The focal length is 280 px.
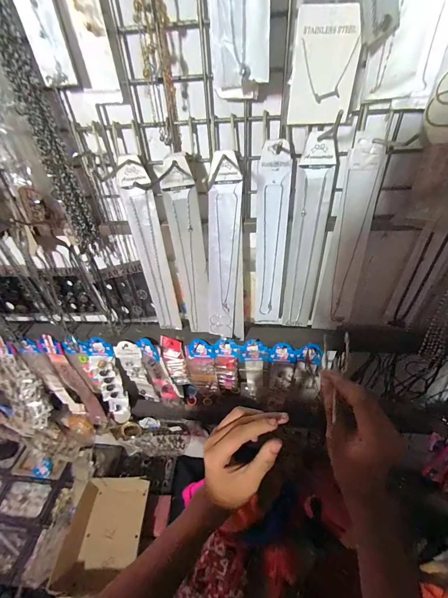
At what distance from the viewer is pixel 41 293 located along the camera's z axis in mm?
494

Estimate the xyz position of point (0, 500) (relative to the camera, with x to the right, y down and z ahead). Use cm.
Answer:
(-68.0, 61.2, 86.7)

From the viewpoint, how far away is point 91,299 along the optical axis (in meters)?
0.514

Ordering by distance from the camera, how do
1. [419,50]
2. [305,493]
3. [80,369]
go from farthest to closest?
[305,493] → [80,369] → [419,50]

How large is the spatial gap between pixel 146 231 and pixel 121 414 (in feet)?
1.608

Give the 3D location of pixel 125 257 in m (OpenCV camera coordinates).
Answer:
(-0.154, -0.064, 0.442)

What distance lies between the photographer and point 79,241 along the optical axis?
394 millimetres

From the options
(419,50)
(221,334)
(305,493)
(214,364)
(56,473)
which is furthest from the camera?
(56,473)

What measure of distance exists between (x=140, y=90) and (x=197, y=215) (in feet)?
0.472

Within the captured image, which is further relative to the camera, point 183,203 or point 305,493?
point 305,493

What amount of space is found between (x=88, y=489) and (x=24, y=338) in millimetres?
541

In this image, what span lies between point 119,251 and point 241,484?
1.140 feet

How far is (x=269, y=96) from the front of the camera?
302 millimetres

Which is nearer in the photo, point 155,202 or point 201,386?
point 155,202

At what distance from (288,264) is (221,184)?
14.3 cm

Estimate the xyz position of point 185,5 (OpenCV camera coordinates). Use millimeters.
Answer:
(-36, -272, 264)

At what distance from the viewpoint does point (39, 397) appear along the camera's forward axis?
25.53 inches

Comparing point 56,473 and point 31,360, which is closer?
point 31,360

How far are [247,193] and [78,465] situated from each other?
0.996 metres

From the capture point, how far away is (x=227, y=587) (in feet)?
1.953

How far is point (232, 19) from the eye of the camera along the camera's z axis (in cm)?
21.9

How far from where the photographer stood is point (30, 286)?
0.481m

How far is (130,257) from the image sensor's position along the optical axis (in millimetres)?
456
